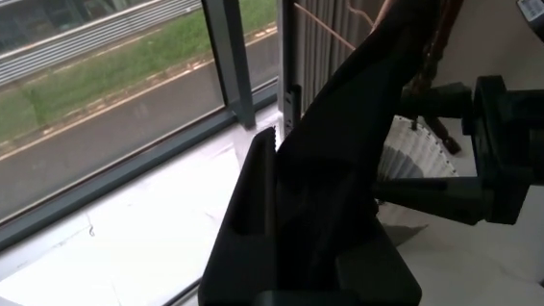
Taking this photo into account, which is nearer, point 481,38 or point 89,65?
point 89,65

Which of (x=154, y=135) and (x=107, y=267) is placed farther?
(x=154, y=135)

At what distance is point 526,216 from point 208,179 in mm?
1327

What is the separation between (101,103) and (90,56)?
206mm

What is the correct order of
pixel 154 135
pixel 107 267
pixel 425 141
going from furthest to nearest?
1. pixel 154 135
2. pixel 107 267
3. pixel 425 141

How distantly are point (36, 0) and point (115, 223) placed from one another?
871 mm

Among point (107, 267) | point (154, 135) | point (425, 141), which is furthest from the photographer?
point (154, 135)

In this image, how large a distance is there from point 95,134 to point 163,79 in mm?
373

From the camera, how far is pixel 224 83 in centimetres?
152.0

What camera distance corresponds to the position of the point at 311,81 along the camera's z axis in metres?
1.52

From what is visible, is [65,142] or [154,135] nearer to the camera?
[65,142]

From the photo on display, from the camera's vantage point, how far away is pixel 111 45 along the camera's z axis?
112.8 cm

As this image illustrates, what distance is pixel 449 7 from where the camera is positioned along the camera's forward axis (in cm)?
110.6

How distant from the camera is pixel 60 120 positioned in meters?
1.17

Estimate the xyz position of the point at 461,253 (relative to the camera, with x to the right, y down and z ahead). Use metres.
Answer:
(0.709, 0.377, 1.198)

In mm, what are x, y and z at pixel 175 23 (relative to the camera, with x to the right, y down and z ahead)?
(-392, -521, 1238)

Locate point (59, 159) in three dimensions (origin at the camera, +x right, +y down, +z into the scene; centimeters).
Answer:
(-89.4, 2.7, 127.0)

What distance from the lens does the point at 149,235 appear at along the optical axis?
1.28m

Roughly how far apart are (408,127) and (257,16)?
0.86 m

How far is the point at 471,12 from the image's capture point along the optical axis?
4.677 ft

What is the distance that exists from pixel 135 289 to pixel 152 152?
24.30 inches

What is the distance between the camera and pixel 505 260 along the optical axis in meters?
1.18

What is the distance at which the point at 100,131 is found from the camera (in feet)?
4.31
